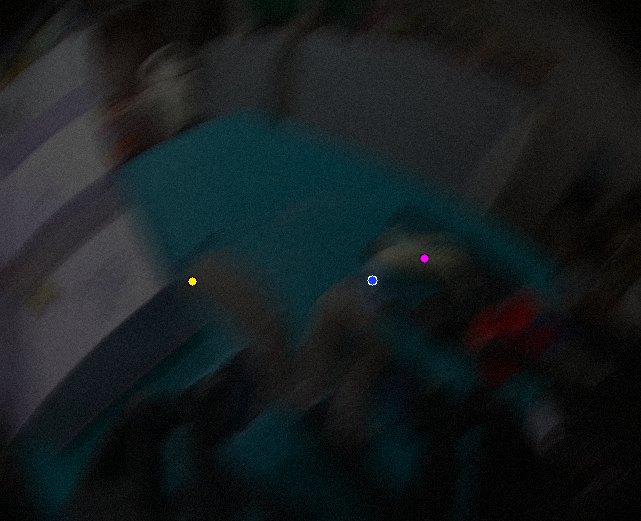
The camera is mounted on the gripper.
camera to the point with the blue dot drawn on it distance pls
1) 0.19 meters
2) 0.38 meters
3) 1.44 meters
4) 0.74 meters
1) 0.19 meters
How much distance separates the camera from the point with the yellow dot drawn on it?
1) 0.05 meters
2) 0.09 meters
2) 0.09 meters
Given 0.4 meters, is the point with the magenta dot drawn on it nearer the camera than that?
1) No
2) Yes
2) Yes
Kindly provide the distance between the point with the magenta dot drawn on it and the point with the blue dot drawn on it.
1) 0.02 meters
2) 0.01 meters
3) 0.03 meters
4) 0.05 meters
4) 0.05 meters
